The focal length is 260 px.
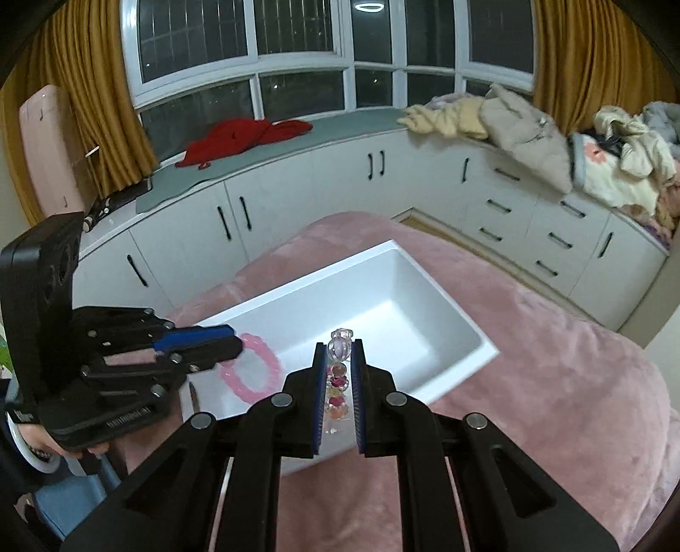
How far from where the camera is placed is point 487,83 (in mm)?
1135

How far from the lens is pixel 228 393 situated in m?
0.30

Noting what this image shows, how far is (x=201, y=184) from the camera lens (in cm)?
70.1

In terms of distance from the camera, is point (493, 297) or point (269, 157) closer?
point (493, 297)

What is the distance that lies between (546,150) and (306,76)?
4.554 ft

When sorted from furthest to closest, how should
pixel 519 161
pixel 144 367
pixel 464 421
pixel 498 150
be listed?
pixel 498 150, pixel 519 161, pixel 144 367, pixel 464 421

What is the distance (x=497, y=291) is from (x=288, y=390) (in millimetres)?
361

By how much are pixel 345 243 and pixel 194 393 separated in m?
0.34

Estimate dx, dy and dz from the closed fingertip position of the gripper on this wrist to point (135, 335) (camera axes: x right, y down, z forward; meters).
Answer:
(-0.142, 0.000, 0.007)

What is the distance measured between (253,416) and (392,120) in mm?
1572

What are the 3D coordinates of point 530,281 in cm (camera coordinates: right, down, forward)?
(100.8, -0.3, 111.4)

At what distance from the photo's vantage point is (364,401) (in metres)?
0.08

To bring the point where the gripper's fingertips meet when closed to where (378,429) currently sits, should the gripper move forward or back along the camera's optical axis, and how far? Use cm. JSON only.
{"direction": "back", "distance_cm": 5.8}

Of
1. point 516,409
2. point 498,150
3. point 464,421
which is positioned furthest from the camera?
point 498,150

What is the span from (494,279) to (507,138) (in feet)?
2.86

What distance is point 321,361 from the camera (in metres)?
0.10

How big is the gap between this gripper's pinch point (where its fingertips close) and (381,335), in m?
0.22

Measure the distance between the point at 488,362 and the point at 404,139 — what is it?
4.035 ft

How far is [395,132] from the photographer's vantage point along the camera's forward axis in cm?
110.6

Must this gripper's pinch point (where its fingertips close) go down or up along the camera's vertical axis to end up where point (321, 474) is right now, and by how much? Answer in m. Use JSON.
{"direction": "down", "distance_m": 0.169}

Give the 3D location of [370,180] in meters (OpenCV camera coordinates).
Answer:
(0.145, -0.490, 1.181)

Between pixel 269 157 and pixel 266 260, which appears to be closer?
pixel 266 260

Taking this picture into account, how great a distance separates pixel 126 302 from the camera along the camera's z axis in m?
0.68

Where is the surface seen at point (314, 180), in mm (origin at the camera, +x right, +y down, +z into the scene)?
(-101, -406, 980)

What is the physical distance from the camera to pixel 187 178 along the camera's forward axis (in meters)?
0.76

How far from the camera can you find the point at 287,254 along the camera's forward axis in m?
0.47

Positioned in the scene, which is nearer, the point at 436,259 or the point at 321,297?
the point at 321,297
